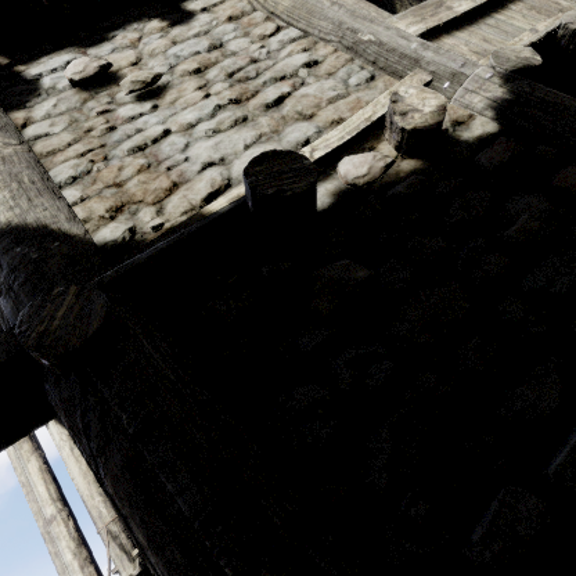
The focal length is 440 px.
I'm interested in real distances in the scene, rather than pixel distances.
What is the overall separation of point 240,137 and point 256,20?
157cm

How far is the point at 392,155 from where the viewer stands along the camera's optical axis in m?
2.43

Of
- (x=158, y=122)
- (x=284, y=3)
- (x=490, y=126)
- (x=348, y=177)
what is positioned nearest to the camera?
(x=348, y=177)

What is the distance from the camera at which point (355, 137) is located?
8.04 feet

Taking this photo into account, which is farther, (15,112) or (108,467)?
(15,112)

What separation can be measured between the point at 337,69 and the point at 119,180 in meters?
1.66

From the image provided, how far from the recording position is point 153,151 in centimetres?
259

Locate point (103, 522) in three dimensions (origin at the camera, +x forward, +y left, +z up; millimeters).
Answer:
(8092, 3333, -4226)

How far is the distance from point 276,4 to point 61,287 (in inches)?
118

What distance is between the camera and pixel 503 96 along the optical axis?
2560 millimetres

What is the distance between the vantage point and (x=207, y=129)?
2704 mm

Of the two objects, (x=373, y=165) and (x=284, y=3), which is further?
(x=284, y=3)

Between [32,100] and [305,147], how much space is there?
199 centimetres

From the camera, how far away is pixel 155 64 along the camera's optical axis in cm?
326

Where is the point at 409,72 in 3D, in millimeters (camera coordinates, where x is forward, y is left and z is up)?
(2841, -785, 1396)

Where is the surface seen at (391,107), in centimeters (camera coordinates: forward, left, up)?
(235, -55, 97)

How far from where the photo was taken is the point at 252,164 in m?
1.93

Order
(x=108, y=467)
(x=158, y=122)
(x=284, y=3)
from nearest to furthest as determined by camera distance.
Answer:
(x=108, y=467), (x=158, y=122), (x=284, y=3)

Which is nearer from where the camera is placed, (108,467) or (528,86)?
(108,467)

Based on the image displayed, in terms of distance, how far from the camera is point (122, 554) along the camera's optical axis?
7800 millimetres

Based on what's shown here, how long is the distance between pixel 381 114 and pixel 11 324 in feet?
7.03

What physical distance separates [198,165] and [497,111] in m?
1.75

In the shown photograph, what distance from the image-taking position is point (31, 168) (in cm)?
243
